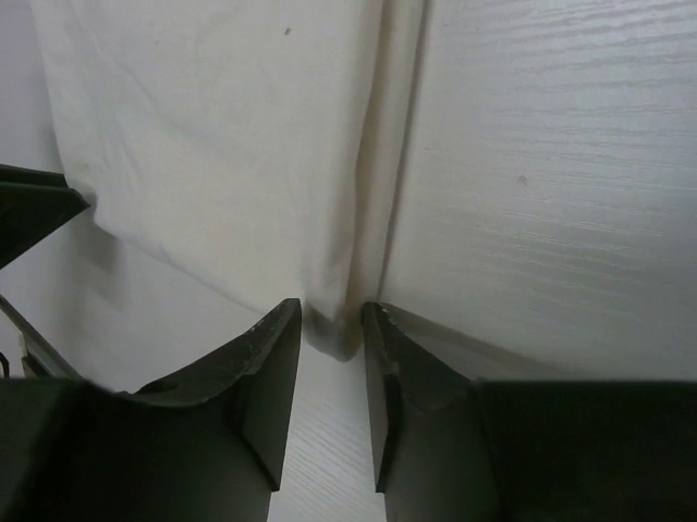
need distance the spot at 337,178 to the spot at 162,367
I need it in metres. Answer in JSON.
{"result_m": 0.211}
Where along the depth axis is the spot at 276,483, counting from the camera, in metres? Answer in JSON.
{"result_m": 0.111}
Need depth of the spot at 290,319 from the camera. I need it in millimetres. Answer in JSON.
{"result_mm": 134}
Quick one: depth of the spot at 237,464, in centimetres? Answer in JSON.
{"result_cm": 7.3}
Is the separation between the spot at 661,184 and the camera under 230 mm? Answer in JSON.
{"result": true}
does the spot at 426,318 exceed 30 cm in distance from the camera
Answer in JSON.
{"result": false}
